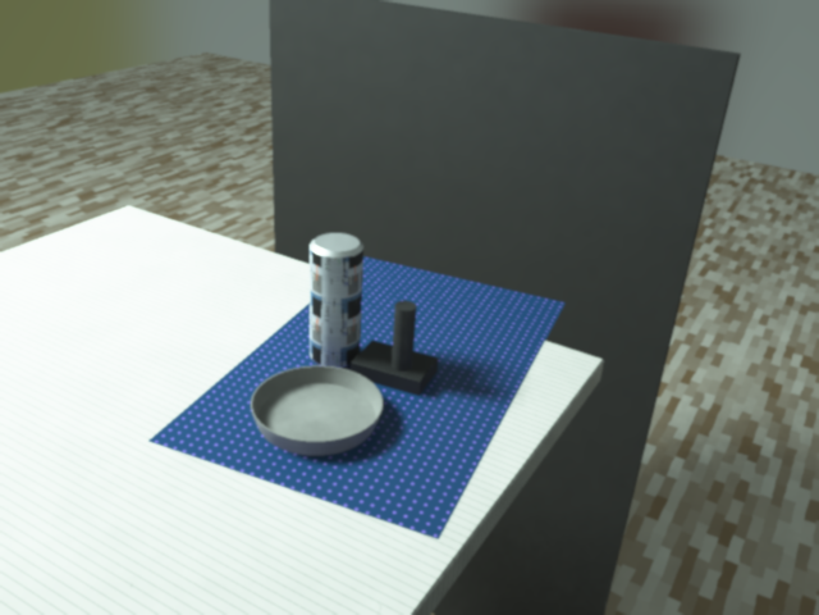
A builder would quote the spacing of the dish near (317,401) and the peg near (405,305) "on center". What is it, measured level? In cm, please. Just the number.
10.7
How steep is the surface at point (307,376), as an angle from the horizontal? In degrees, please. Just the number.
74
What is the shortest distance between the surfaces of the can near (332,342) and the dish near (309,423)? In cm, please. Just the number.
2.3
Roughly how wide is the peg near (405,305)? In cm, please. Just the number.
2.1
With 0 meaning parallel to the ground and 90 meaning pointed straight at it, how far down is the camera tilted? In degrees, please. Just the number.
28
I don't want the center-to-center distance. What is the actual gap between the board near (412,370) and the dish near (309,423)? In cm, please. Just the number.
1.9
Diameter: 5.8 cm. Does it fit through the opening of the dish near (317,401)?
yes
